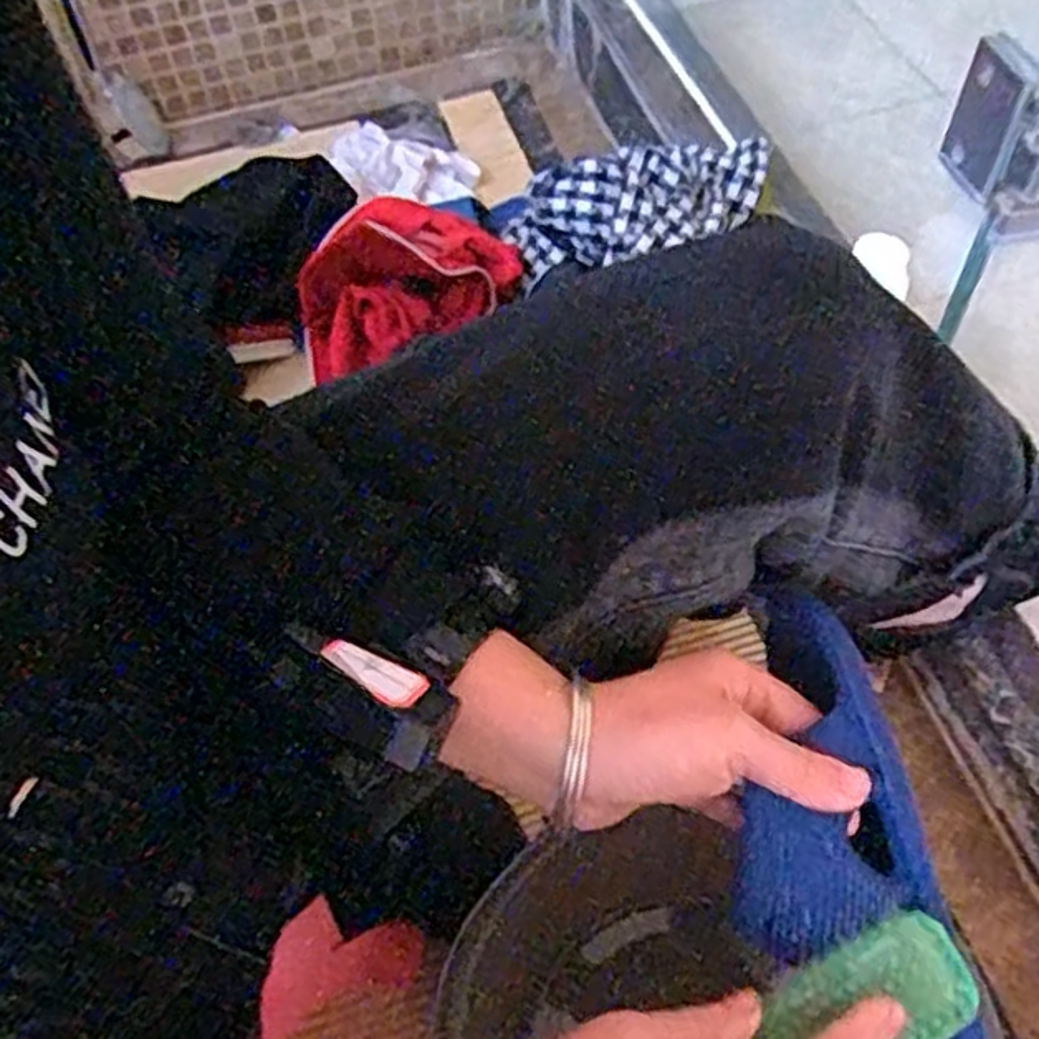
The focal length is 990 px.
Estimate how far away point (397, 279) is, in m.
0.811
